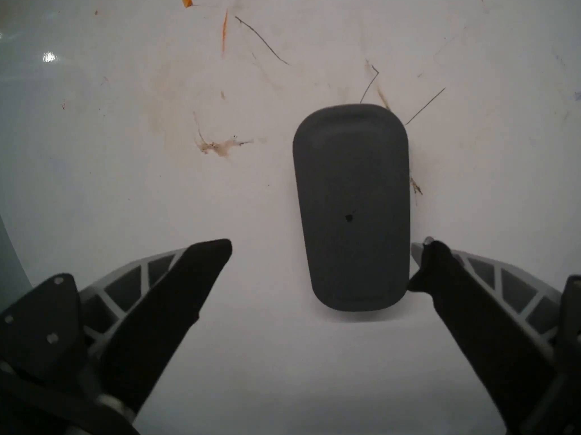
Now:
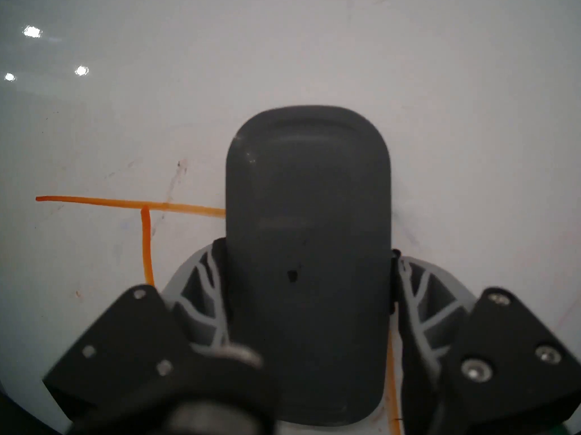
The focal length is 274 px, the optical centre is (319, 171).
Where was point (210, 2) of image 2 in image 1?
out of view
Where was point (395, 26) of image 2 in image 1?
out of view
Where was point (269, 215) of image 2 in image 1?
moved
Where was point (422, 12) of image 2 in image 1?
out of view
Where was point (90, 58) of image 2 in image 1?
out of view
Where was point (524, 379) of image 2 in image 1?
on the gripper
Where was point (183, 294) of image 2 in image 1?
on the gripper
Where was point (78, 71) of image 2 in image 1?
out of view
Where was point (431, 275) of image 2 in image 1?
on the gripper
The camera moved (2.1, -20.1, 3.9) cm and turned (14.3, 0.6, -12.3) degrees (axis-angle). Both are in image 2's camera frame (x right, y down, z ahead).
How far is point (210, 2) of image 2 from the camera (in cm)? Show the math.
Same point in image 1: out of view, so can't triangulate
Depth by eye ≈ 11.2 cm
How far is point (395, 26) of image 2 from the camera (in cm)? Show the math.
Same point in image 1: out of view, so can't triangulate
Depth by eye ≈ 10.4 cm
